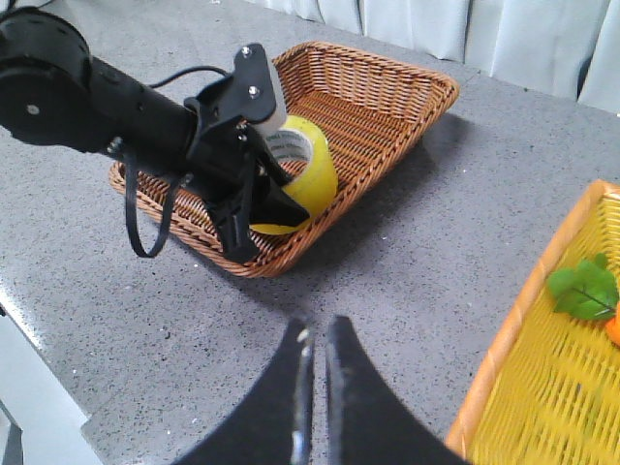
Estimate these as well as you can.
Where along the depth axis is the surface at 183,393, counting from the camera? approximately 391 millimeters
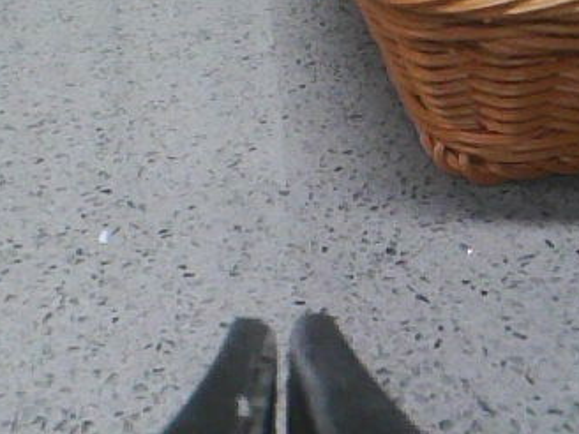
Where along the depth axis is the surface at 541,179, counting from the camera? approximately 231 millimeters
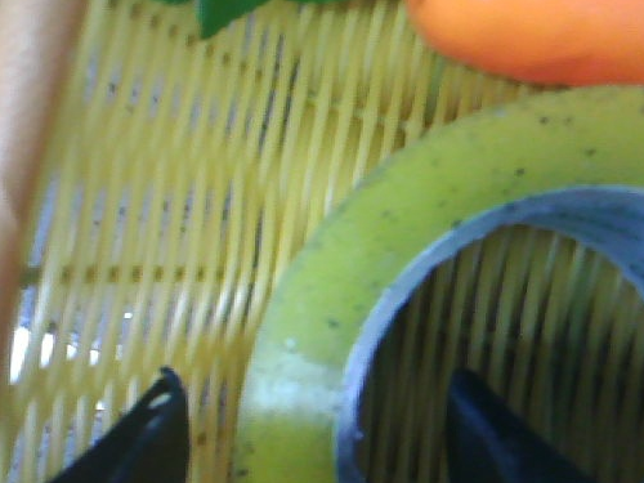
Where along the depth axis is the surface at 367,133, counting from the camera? approximately 155 millimeters
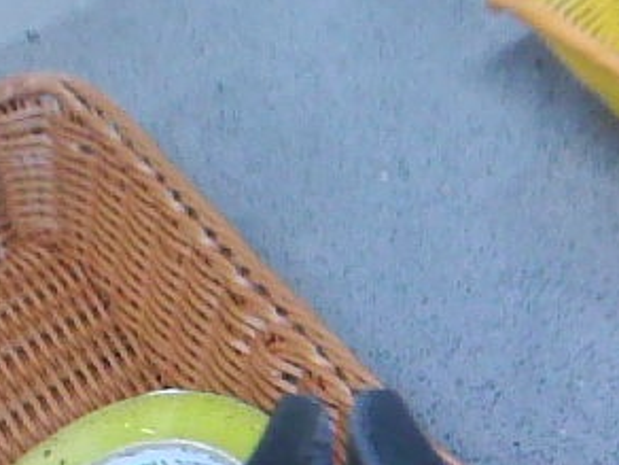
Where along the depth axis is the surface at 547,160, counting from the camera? approximately 460 millimeters
